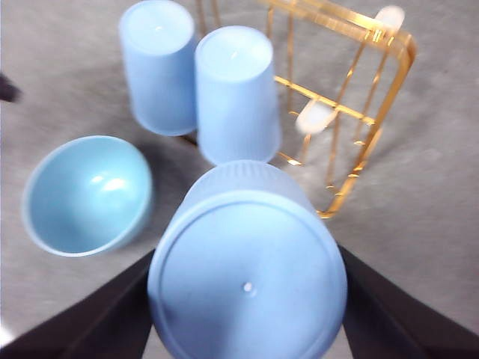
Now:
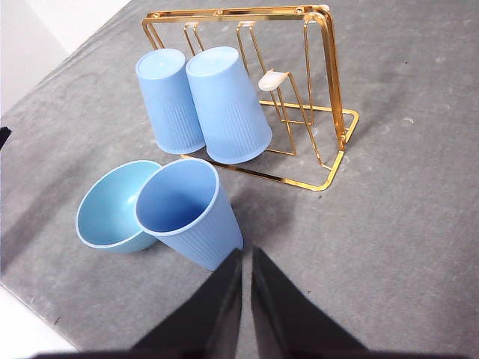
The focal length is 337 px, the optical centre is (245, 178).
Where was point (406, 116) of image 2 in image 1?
[431, 147]
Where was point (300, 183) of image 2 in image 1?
hidden
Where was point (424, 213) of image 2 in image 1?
[426, 275]
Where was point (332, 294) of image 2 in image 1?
hidden
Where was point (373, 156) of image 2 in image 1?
[386, 190]
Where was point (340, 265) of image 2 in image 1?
hidden
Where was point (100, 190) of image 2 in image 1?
[55, 164]
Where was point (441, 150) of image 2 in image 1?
[459, 203]
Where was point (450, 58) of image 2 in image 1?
out of view
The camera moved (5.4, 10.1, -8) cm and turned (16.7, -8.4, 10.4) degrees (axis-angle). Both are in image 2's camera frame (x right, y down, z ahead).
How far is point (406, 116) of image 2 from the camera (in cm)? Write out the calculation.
Same point in image 1: (431, 147)
Lens distortion: small
Without the rotation = (431, 147) rotated by (-16.7, 8.4, -10.4) degrees = (501, 206)
Disparity in x = 501 − 406 = 95 px
Pixels from centre = 501 − 245 = 256 px
Depth = (focal length × move right − pixels from centre × move ahead) / disparity = (337 × 5.4 − 256 × (-8)) / 95 = (1819.8 − (-2048)) / 95 = 3867.8 / 95 = 40.7 cm
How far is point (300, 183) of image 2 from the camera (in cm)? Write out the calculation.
Same point in image 1: hidden, so can't triangulate
Depth ≈ 39.4 cm
